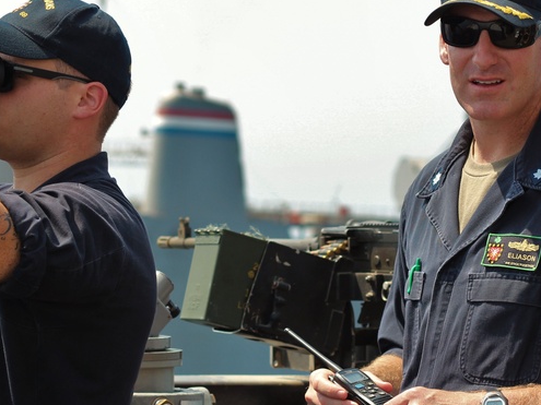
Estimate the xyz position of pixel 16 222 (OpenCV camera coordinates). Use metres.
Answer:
(-0.40, 0.03, 2.04)

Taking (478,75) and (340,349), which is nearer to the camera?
(478,75)

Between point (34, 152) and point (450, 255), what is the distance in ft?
2.53

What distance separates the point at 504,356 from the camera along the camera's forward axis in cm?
222

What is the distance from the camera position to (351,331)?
12.4 feet

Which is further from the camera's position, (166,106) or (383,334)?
(166,106)

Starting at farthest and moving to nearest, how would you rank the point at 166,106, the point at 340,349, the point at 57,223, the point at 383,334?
the point at 166,106 > the point at 340,349 > the point at 383,334 > the point at 57,223

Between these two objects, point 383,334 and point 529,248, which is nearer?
point 529,248

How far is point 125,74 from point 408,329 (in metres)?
0.72

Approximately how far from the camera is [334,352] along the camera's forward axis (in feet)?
12.4

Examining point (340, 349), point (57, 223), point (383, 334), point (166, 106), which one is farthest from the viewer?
point (166, 106)

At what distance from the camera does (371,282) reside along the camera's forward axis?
12.3ft

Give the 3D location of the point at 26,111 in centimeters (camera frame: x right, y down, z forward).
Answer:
(-43, -16, 232)

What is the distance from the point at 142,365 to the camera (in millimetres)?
3218

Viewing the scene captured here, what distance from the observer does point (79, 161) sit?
7.73ft

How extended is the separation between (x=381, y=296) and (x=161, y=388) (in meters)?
0.77

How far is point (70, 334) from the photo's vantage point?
2.16 m

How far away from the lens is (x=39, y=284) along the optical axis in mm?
2049

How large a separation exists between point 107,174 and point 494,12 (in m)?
0.75

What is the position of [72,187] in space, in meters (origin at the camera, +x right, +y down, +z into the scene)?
(-0.34, -0.03, 2.24)

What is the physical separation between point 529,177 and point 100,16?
0.84 m

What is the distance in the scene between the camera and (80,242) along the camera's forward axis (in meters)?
2.11

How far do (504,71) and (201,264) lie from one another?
1.50 meters
